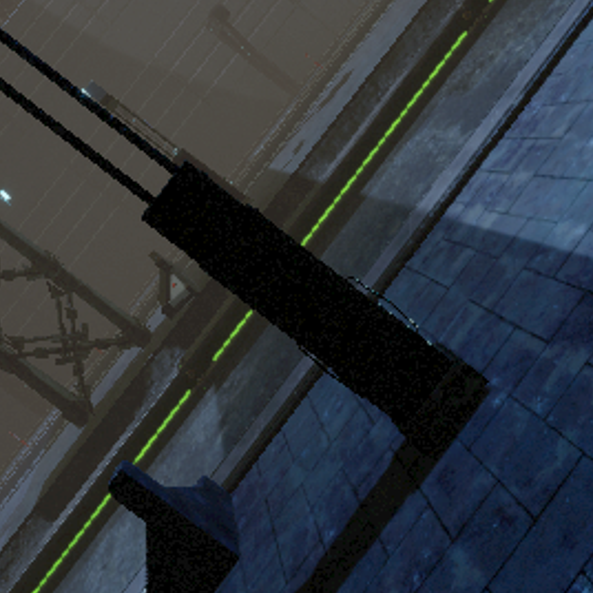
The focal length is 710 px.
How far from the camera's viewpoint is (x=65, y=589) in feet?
50.6

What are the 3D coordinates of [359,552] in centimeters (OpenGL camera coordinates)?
(39, -161, -522)

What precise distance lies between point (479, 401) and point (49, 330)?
95.9ft

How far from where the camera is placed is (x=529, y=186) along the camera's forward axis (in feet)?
20.5

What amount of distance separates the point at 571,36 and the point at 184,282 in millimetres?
11219

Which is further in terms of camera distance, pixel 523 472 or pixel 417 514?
pixel 417 514

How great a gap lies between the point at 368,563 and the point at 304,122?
17712mm

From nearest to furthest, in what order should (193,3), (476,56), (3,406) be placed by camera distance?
(476,56), (193,3), (3,406)

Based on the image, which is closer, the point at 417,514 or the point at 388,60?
the point at 417,514

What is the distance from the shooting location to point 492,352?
526 centimetres

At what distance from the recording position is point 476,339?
18.2 feet

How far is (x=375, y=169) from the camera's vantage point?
15.4 m

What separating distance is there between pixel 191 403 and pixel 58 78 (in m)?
12.0

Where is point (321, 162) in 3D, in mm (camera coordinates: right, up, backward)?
(597, 3330, -16989)

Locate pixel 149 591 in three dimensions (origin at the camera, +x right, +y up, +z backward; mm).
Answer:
(-1293, -2421, -6633)

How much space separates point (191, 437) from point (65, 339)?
575cm

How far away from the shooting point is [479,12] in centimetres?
1528

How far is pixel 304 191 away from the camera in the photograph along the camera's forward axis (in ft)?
55.8

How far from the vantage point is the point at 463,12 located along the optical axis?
49.2ft

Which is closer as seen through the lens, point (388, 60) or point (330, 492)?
point (330, 492)

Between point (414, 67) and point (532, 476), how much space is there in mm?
12434

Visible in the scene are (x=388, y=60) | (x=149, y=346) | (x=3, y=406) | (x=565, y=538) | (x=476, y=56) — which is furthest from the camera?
(x=3, y=406)

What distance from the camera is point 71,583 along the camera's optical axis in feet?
50.2
